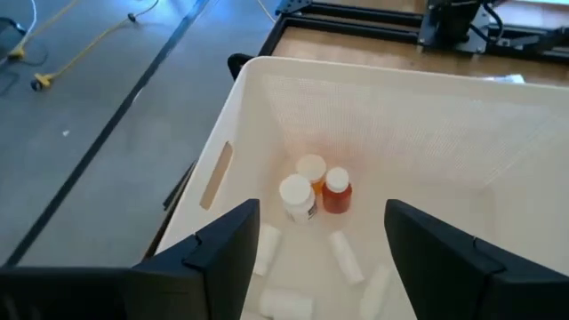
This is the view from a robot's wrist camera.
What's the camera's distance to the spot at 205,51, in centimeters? About 190.8 cm
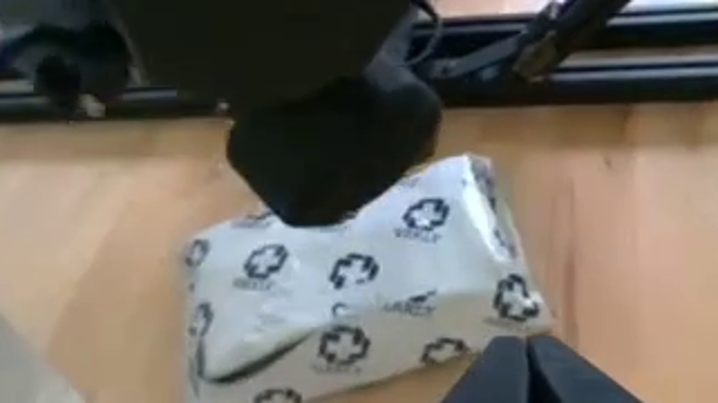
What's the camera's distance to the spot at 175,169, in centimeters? About 50.7 cm
